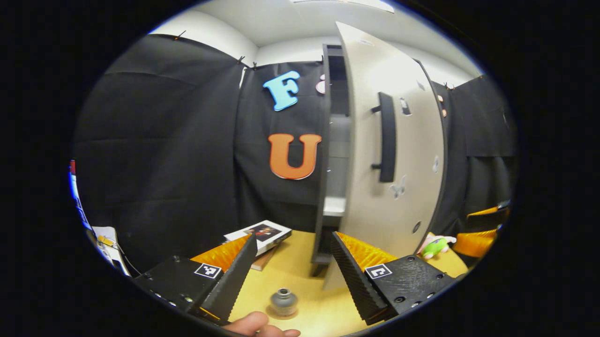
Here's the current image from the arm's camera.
Prompt: Estimate the real-world distance between the point at [382, 256] and the point at [194, 85].
(1) 53.9 cm
(2) 103.8 cm
Response: (2)

Prompt: distance camera the point at [273, 255]
(1) 15.6 cm
(2) 99.2 cm
(3) 28.8 cm
(4) 53.5 cm
Response: (4)

Prompt: Determine whether the point at [382, 256] is positioned at a distance of less than 4.8 cm from the camera.
(1) No
(2) Yes
Response: (1)

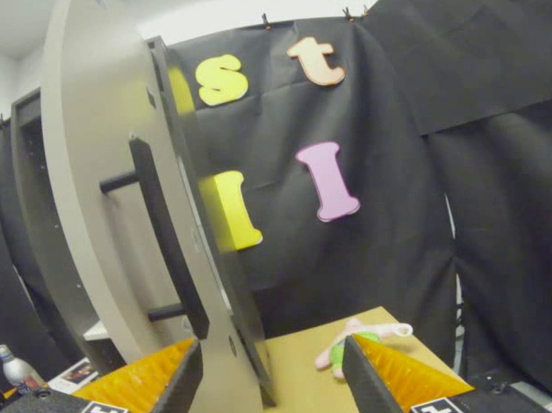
Prompt: Estimate the real-world distance between the point at [186, 40] and the point at [433, 145].
(1) 109.1 cm
(2) 55.4 cm
Response: (1)

Prompt: distance camera the point at [39, 327]
(1) 48.8 cm
(2) 17.3 cm
(3) 29.1 cm
(4) 82.0 cm
Response: (4)

Prompt: Determine whether the point at [357, 170] is positioned at a distance of less than 200 cm from the camera.
(1) No
(2) Yes
Response: (2)

